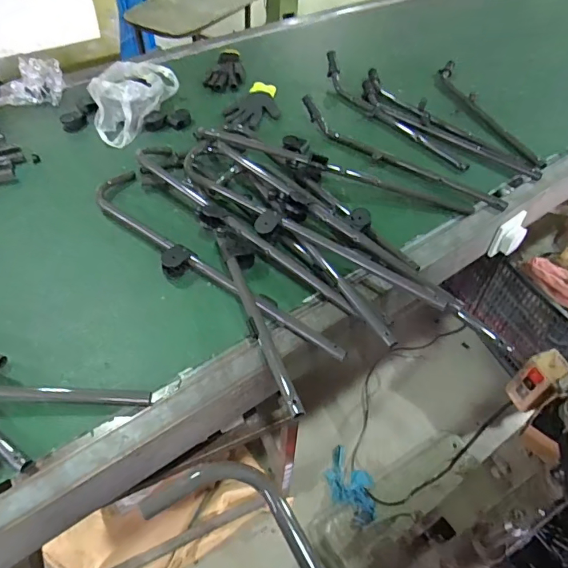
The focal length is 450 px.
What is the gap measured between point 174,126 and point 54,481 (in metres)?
0.861

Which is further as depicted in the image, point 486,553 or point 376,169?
point 376,169

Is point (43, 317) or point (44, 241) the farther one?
point (44, 241)

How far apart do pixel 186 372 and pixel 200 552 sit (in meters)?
0.828

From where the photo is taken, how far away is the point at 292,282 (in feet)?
2.690

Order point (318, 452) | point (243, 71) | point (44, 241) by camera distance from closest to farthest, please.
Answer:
point (44, 241), point (243, 71), point (318, 452)

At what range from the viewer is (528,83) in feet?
4.975

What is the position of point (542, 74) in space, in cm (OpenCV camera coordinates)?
(89.0, -72.3, 154.3)

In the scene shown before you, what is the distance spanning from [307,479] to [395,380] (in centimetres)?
47.2

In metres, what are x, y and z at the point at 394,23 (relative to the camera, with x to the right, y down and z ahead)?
(0.400, -0.946, 1.625)

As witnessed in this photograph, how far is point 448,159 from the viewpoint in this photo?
1073 millimetres

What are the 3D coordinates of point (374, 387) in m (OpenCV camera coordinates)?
(0.330, 0.378, 1.629)

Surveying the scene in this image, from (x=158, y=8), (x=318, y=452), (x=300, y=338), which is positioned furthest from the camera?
(x=158, y=8)

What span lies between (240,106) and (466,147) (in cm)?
59.1

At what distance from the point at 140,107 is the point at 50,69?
30.7 cm

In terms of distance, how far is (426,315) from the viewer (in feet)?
5.918

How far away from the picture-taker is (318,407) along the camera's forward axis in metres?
1.569

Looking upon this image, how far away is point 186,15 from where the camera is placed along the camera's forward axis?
2.239m

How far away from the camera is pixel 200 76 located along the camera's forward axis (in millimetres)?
1306

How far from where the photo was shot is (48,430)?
62.3 centimetres

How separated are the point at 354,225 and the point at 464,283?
1.129 meters

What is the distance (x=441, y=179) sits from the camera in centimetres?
102.6
